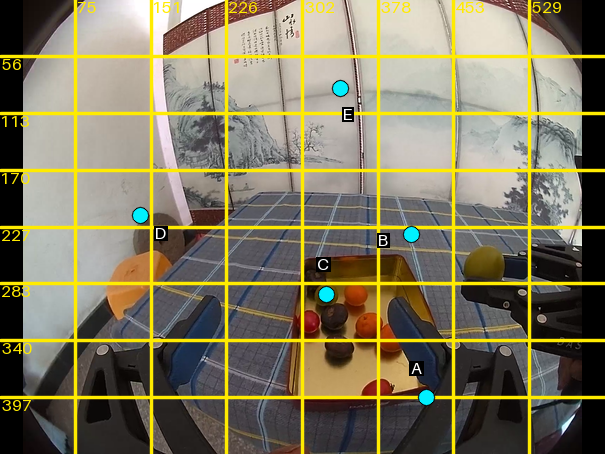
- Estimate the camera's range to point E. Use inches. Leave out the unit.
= 33.6
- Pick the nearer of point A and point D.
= point A
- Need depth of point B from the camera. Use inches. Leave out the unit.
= 19.2
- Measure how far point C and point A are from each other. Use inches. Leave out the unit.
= 8.3
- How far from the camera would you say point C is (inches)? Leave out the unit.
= 12.3
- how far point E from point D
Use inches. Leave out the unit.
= 63.1
